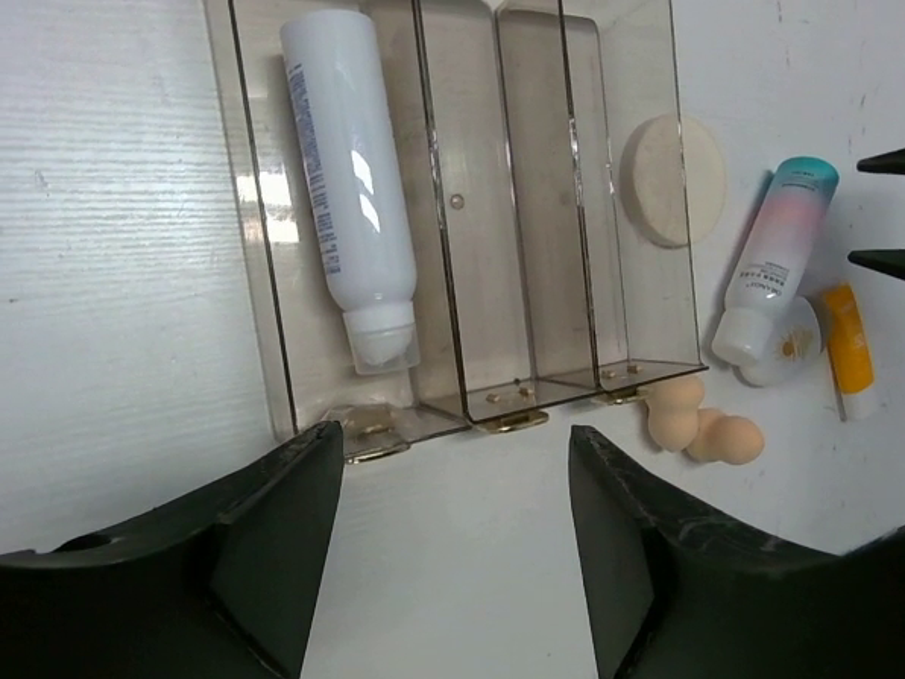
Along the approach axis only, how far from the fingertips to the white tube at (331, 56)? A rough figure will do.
about 7 in
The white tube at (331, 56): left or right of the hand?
left
